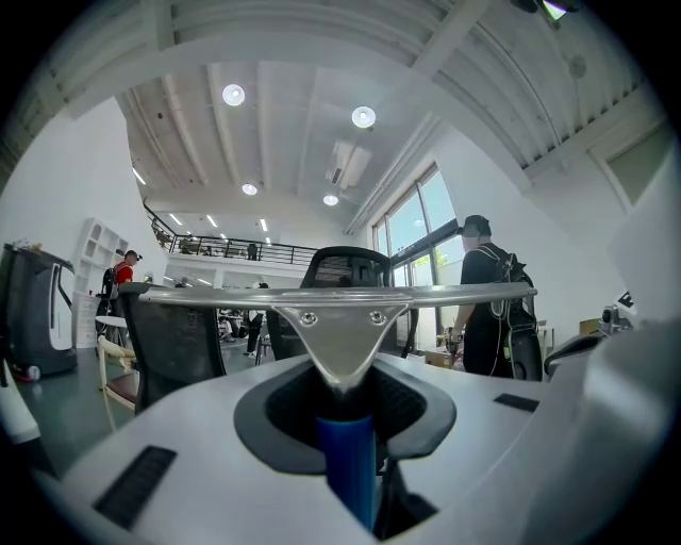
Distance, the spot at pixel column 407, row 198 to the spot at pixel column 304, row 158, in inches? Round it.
About 135 inches

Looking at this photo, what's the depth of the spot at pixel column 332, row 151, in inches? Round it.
About 162 inches

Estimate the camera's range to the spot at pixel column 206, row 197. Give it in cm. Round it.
About 473 centimeters

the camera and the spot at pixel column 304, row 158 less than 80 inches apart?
No

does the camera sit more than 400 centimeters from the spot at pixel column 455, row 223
No

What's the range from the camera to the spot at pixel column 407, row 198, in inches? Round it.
About 168 inches

